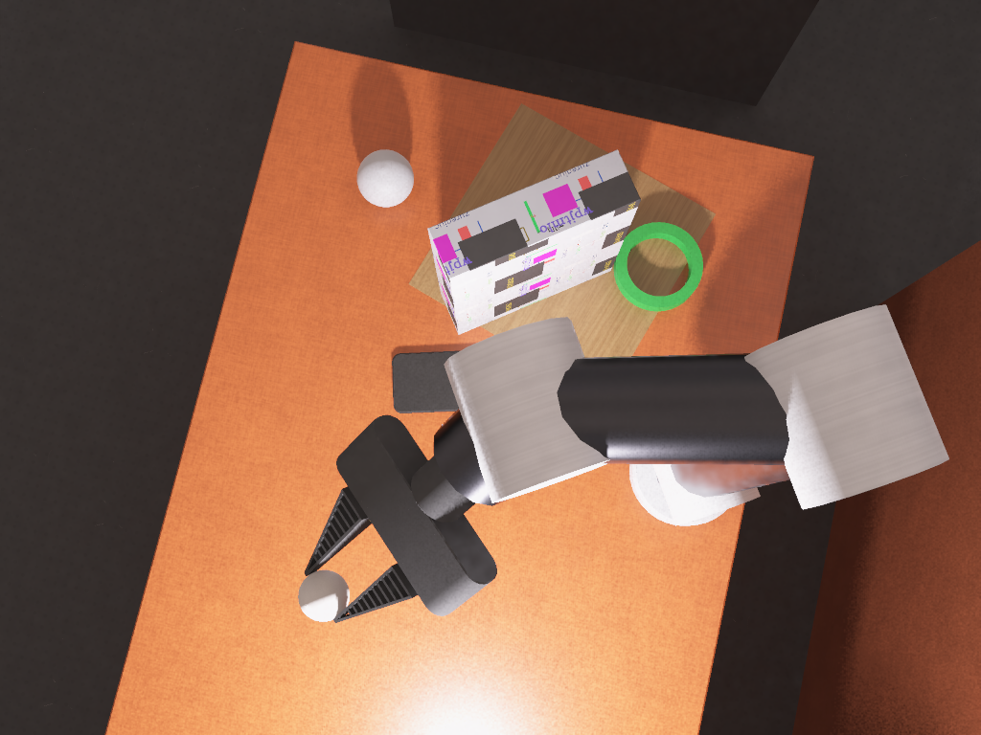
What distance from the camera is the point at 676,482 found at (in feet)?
3.973

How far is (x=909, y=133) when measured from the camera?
6.893 feet

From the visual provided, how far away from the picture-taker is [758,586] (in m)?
1.981

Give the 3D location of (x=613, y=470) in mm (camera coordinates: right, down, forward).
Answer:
(142, 119, 1360)

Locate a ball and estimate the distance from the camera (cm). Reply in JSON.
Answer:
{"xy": [385, 178], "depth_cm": 134.6}

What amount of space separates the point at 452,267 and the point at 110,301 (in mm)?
1145

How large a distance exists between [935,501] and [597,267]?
22.87 inches

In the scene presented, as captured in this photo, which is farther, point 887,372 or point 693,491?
point 693,491

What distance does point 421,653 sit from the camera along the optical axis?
4.360 feet

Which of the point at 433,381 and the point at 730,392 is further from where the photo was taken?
the point at 433,381

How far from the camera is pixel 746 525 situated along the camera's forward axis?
78.58 inches

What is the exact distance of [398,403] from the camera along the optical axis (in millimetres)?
1364

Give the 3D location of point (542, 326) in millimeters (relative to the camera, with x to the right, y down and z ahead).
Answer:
(35, -27, 788)

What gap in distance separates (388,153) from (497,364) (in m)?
0.639

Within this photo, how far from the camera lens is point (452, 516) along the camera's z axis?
871mm

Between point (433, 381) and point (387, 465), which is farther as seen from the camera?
point (433, 381)

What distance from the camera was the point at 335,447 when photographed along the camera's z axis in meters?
1.364

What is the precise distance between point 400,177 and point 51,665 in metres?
1.132
